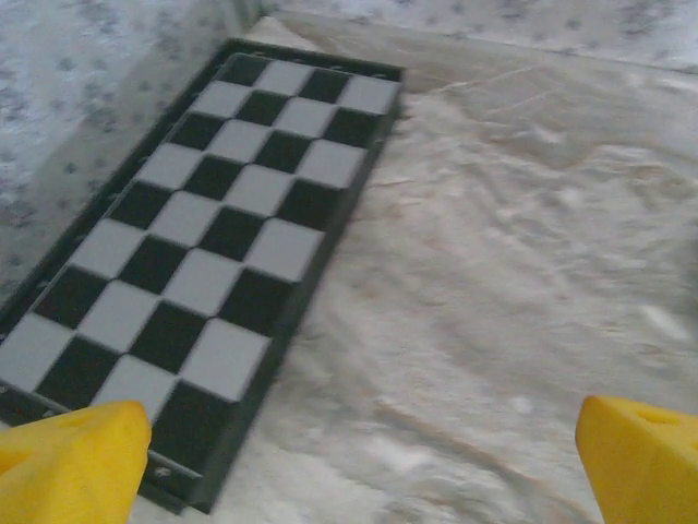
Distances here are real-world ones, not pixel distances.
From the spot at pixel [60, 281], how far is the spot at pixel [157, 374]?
I get 108 millimeters.
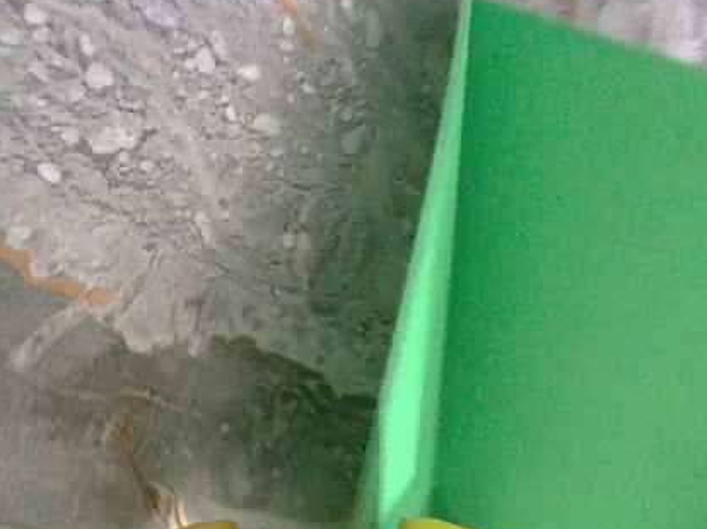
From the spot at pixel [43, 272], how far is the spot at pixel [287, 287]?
I get 37 millimeters.
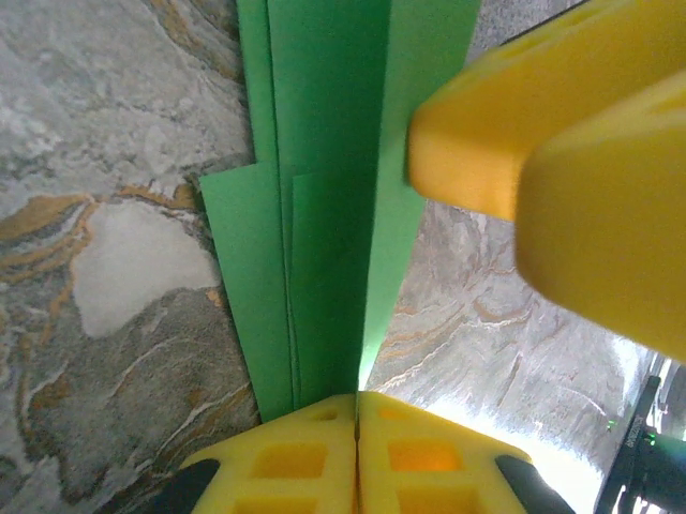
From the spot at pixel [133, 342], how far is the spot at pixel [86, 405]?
I get 10 millimeters.
